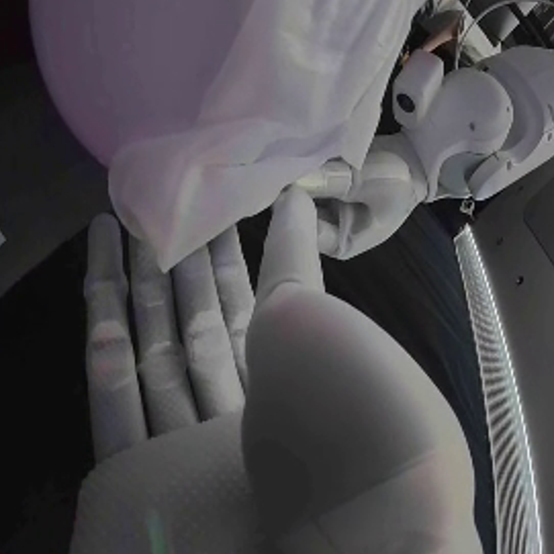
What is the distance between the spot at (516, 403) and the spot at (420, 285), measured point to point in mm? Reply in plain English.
Just about 796 mm.

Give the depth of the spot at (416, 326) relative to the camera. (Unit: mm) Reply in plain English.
It's 1216 mm away.

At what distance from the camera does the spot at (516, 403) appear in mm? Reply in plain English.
Its depth is about 1082 mm.

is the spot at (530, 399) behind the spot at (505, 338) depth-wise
no

